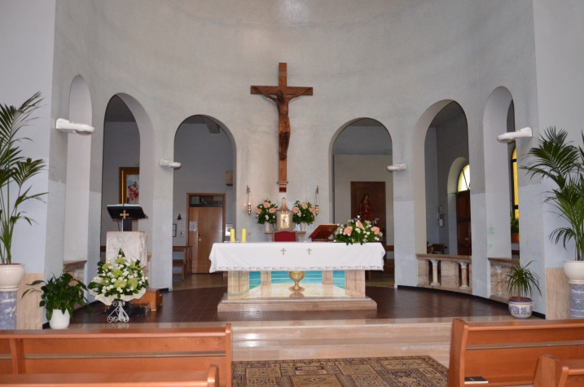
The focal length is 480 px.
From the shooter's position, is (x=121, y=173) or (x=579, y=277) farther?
(x=121, y=173)

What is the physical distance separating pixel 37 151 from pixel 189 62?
16.4ft

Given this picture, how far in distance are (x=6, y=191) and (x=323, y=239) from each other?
16.5 feet

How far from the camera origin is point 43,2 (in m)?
6.57

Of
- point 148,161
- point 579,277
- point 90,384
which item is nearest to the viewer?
point 90,384

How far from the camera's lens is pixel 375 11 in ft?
36.7

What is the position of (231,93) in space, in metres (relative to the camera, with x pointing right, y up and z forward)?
(-1.40, 2.32, 11.04)

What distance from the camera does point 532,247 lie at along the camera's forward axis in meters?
7.24

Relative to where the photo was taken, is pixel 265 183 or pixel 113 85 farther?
pixel 265 183

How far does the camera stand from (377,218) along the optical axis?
1557 centimetres

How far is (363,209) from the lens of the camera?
1500cm

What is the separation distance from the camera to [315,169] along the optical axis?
11324 mm

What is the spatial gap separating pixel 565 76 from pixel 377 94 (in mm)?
4486

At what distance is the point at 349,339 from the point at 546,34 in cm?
537

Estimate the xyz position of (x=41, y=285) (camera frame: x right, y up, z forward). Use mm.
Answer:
(-3333, -1223, 6308)

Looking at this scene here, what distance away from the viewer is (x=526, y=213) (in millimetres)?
7383

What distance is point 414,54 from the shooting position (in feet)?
35.0

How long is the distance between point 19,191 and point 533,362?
19.6 ft

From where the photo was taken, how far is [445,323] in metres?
6.66

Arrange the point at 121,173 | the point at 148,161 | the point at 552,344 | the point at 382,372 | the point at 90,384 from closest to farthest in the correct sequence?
the point at 90,384 → the point at 552,344 → the point at 382,372 → the point at 148,161 → the point at 121,173

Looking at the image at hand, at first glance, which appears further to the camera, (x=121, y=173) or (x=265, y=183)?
(x=121, y=173)

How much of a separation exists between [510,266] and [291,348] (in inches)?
172

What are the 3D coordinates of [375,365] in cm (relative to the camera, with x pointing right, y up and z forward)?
(91, -189, 522)
